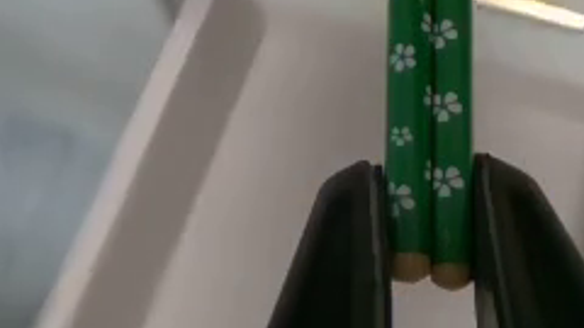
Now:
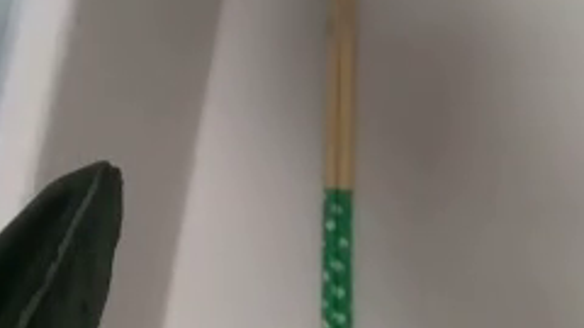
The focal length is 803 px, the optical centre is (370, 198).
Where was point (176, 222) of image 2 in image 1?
[166, 255]
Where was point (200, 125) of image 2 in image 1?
[192, 202]
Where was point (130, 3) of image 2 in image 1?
[173, 137]
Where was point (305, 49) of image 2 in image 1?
[261, 170]
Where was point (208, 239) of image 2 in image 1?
[182, 269]
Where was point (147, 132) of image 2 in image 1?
[165, 202]
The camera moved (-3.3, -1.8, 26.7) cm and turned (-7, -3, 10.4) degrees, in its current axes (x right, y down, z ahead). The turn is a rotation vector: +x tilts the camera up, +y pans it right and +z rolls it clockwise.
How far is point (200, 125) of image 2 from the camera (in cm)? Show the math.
Match in image 1: (192, 202)
Lens distortion: small
Without the rotation = (192, 202) rotated by (7, 3, -10.4) degrees = (230, 133)
Parallax in x = 230 − 200 = 30 px
Pixels from centre = 230 − 370 = -140 px
Depth = (focal length × move right − pixels from centre × move ahead) / parallax = (803 × (-3.3) − (-140) × 26.7) / 30 = (-2649.9 − (-3738)) / 30 = 1088.1 / 30 = 36.3 cm
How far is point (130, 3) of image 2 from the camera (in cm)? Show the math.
Match in image 1: (173, 137)
Lens distortion: small
Without the rotation = (173, 137) rotated by (7, 3, -10.4) degrees = (198, 72)
Parallax in y = 72 − 3 = 69 px
Pixels from centre = 72 − 198 = -126 px
Depth = (focal length × move down − pixels from centre × move ahead) / parallax = (803 × (-1.8) − (-126) × 26.7) / 69 = (-1445.4 − (-3364.2)) / 69 = 1918.8 / 69 = 27.8 cm
